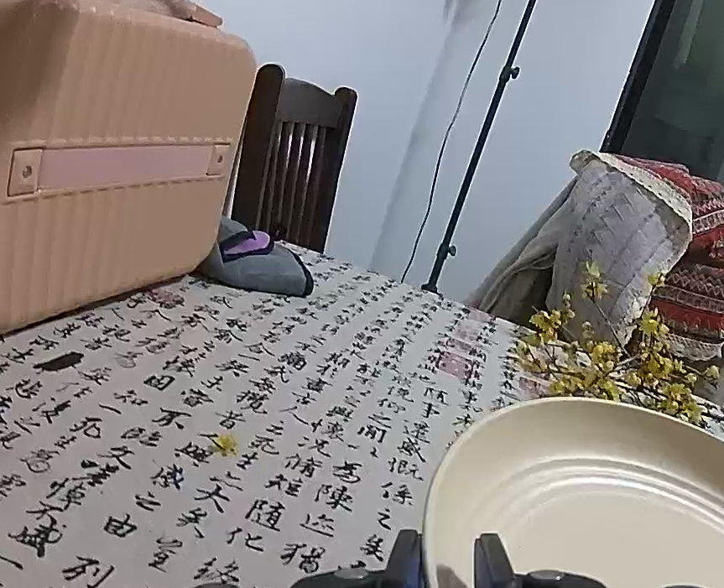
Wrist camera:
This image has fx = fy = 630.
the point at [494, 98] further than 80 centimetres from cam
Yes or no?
yes
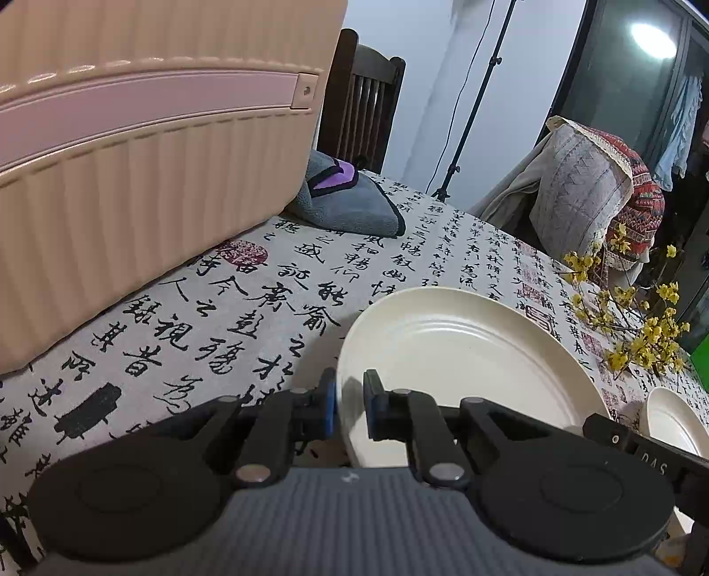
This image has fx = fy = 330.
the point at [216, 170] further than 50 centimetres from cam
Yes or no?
no
